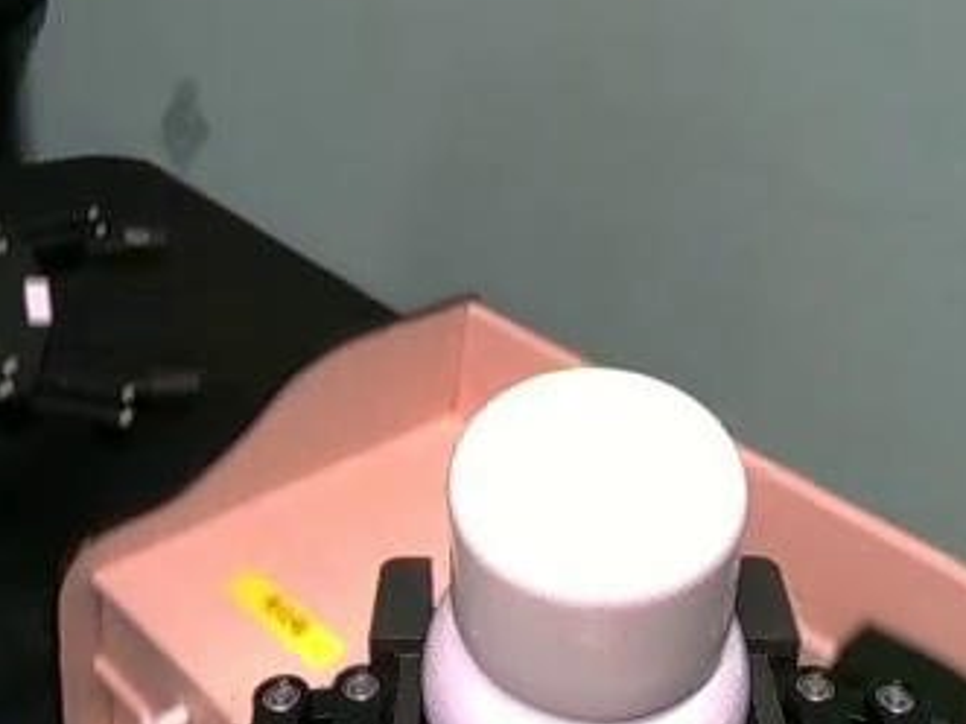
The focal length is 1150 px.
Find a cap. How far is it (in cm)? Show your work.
Pixel: (596, 483)
Edge pixels: (598, 369), (598, 719)
Size in the image = 719 - 369 = 350 px
Physical size ≈ 4.0 cm
Distance = focal length * physical size / size in the image = 1150 * 4.0 / 350 = 13.1 cm
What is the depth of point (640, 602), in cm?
11.7
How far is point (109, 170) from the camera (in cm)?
92.3
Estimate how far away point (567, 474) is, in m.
0.13
